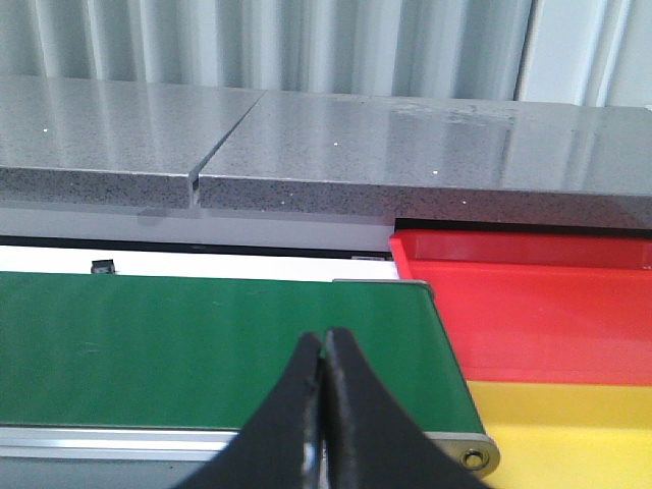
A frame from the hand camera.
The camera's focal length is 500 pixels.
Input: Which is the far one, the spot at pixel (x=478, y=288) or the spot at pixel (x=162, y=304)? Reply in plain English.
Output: That's the spot at pixel (x=478, y=288).
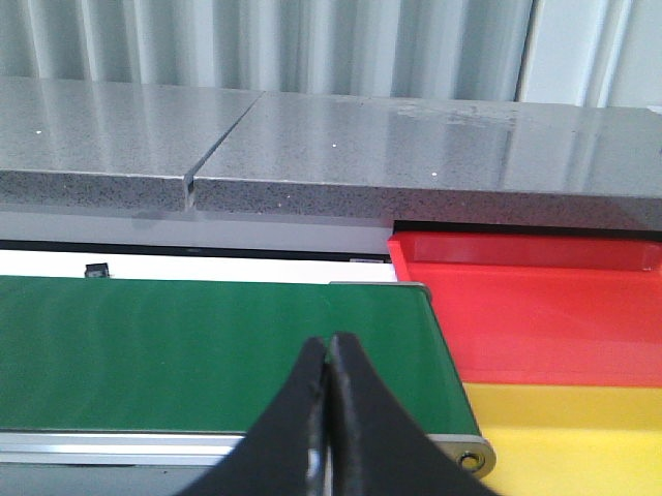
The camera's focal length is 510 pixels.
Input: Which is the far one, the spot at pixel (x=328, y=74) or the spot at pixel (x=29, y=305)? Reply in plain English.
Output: That's the spot at pixel (x=328, y=74).
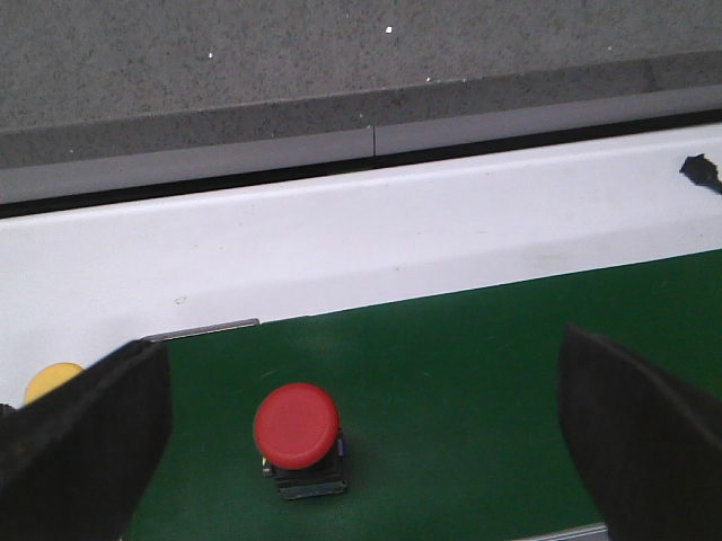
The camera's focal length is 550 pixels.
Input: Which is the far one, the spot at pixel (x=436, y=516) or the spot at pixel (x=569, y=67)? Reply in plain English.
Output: That's the spot at pixel (x=569, y=67).
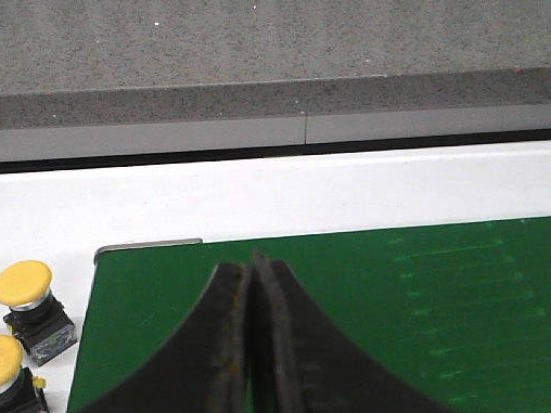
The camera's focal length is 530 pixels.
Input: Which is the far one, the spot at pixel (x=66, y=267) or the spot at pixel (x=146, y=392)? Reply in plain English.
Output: That's the spot at pixel (x=66, y=267).
